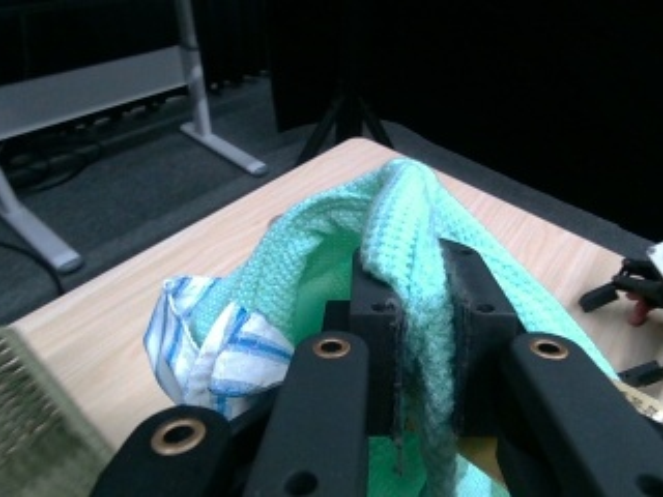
In the real scene, the green cloth seen at [407, 222] and the surface at [146, 377] are separated by 0.382m, point to point.
Of the green cloth seen at [407, 222] and the surface at [293, 185], the more remote from the camera is the surface at [293, 185].
The surface at [284, 152] and the surface at [27, 284] sit about 1.058m from each other.
